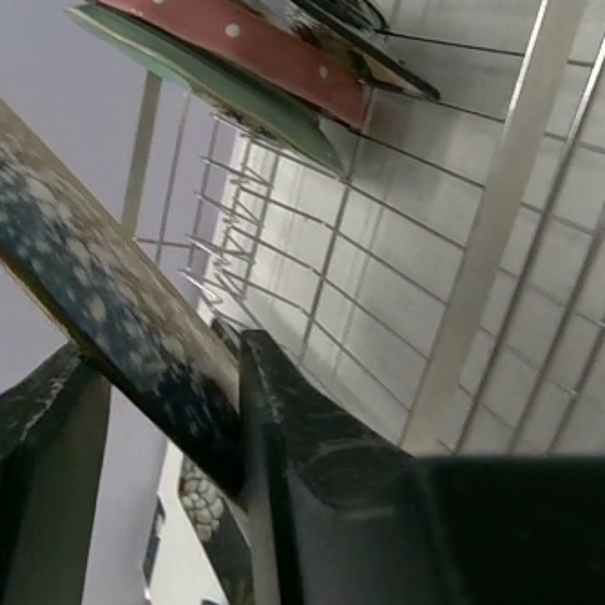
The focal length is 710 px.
> aligned with the large grey speckled plate at (44, 225) within 0.02 m? (Y/N)
N
> the depth at the large grey speckled plate at (44, 225) (meters)? Reply in plain English.
It's 0.13 m away.
